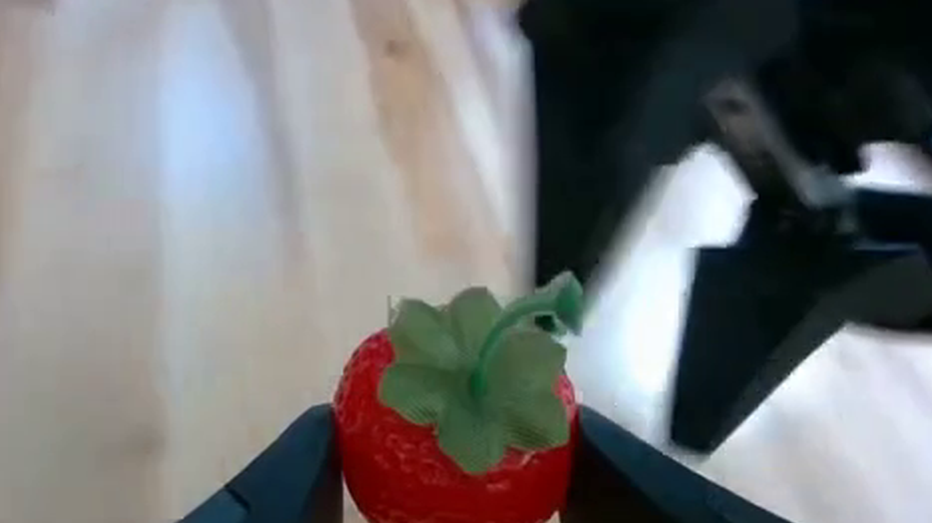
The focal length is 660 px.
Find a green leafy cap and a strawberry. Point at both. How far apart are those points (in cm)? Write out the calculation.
Green leafy cap: pixel (475, 368), depth ≈ 9.1 cm
Strawberry: pixel (454, 402), depth ≈ 9.0 cm
Difference across the image ≈ 0.6 cm
Depth difference = 9.1 - 9.0 = 0.1 cm
Straight-line distance = sqrt(difference across the image^2 + depth difference^2) = sqrt(0.6^2 + 0.1^2) = 0.6 cm
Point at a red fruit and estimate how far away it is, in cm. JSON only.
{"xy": [450, 516], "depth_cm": 8.8}
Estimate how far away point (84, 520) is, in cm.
14.8
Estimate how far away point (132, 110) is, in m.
0.24
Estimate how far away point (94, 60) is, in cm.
24.7
